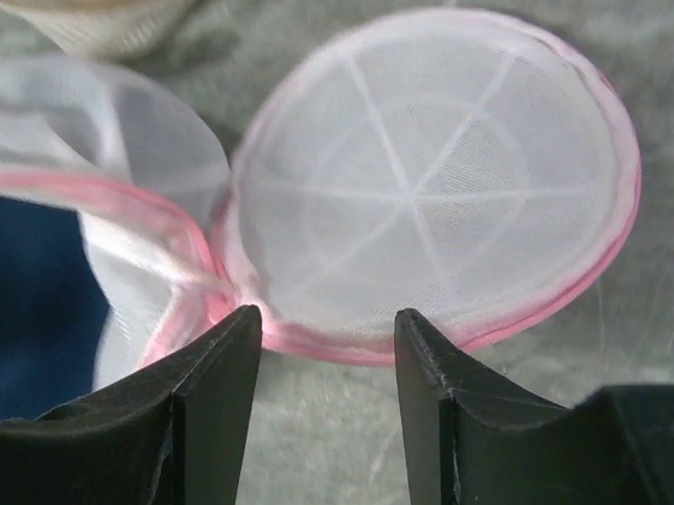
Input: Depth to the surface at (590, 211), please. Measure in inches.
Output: Approximately 7.7 in
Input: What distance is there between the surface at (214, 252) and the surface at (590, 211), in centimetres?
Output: Approximately 14.4 cm
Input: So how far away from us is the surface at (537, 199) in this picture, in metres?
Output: Approximately 0.203 m
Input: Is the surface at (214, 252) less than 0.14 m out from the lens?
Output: Nope
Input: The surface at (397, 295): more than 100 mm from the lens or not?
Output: Yep
